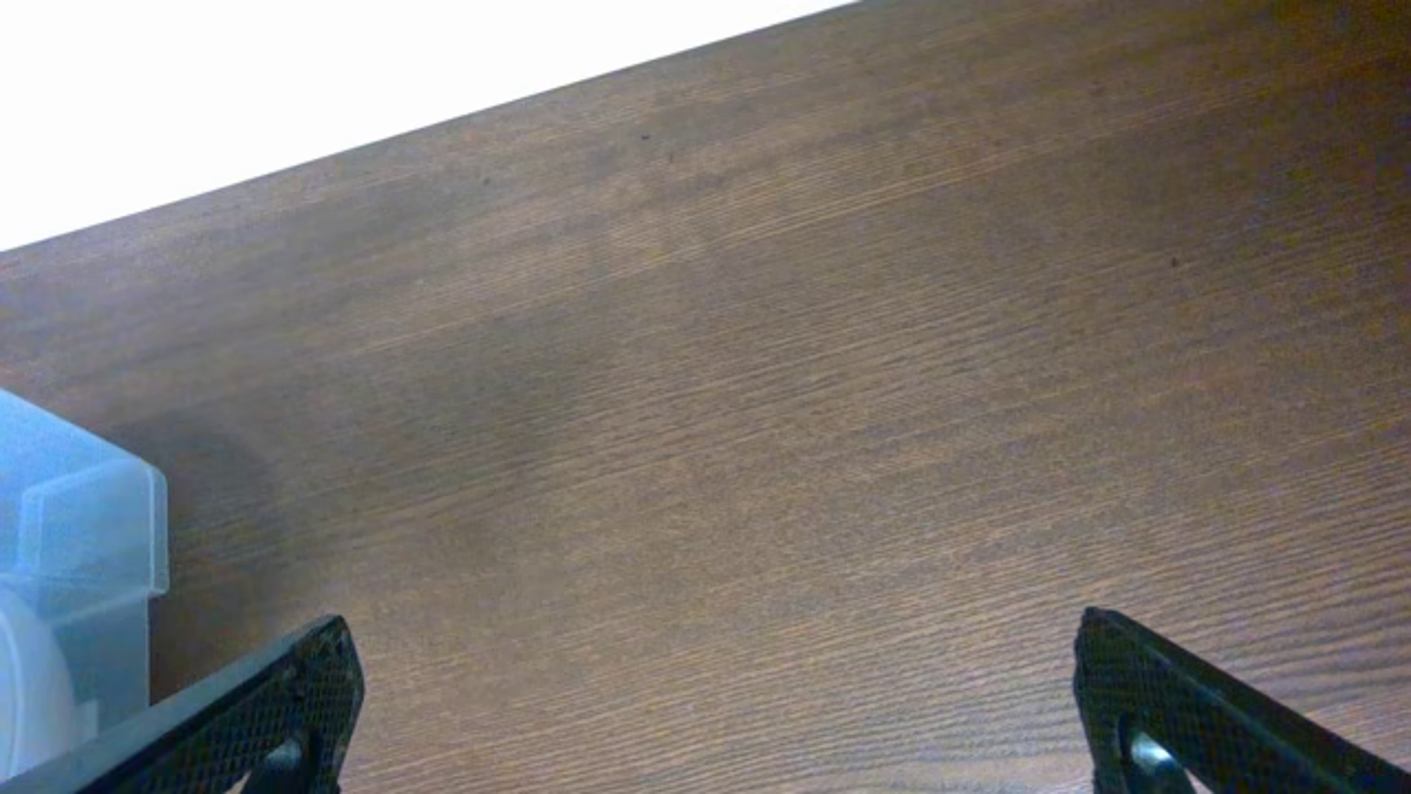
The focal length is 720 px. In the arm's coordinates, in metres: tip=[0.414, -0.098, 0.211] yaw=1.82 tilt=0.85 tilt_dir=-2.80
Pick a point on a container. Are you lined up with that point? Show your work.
Container: pixel (80, 492)
Spot straight below the gripper: (752, 692)
Gap right in the image ≈ -0.340 m
Gap up in the image ≈ 0.090 m
Image right, in the arm's axes = (cos(yaw), sin(yaw)) = (cos(1.82), sin(1.82)) = (-0.247, 0.969)
Image up, in the arm's axes = (-sin(yaw), cos(yaw)) = (-0.969, -0.247)
Move = gap right * image right + gap up * image up = -0.340 * (-0.247, 0.969) + 0.090 * (-0.969, -0.247) = (-0.003, -0.352) m
Target = tip + move = (0.414, -0.098) + (-0.003, -0.352) = (0.411, -0.450) m
Distance to move = sqrt((-0.003)^2 + (-0.352)^2) = 0.352 m
Lined up (within 0.02 m)? 0.352 >= 0.02, so no
